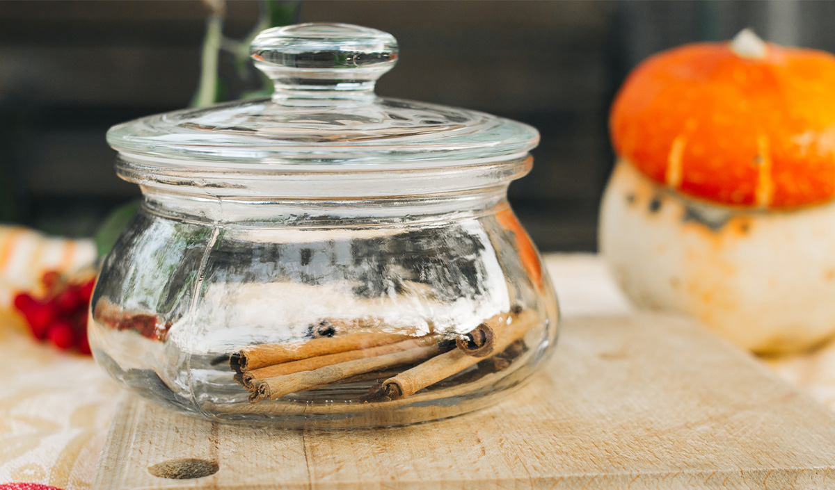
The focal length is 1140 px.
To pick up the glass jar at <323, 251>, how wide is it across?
12.7 cm

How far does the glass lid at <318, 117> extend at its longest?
13.1 cm

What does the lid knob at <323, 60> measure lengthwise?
4.4 cm

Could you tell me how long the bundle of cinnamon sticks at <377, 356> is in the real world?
9.0 cm

